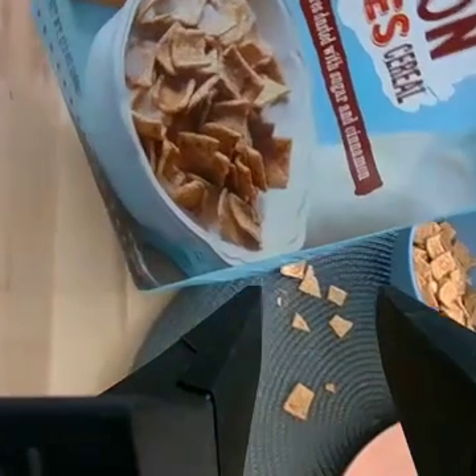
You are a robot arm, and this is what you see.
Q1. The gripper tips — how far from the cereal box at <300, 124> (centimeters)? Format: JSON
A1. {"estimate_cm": 11.6}

